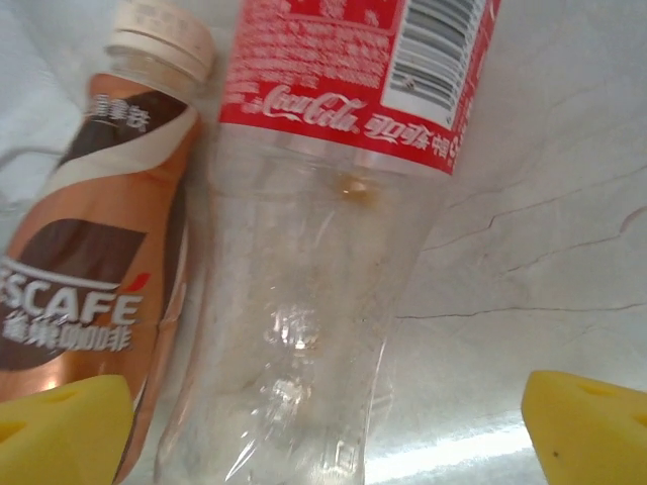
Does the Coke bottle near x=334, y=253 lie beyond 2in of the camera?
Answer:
Yep
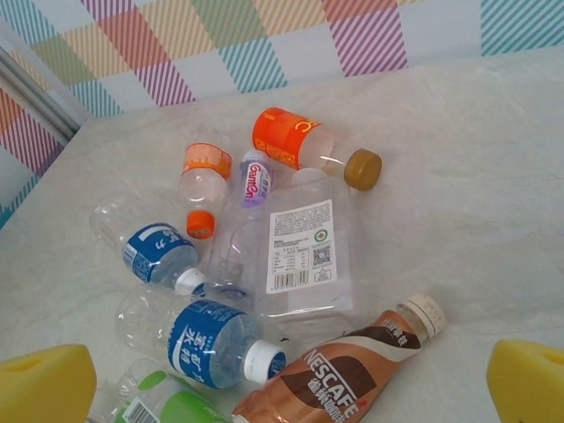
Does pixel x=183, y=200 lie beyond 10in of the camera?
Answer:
Yep
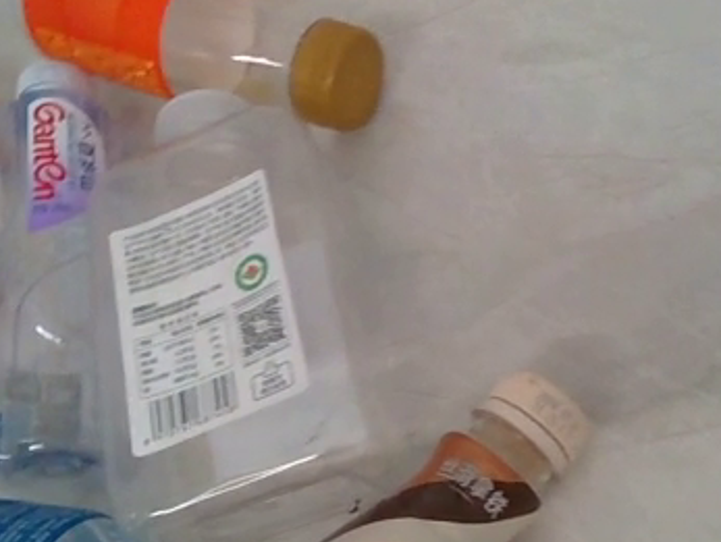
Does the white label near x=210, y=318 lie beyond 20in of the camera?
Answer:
Nope
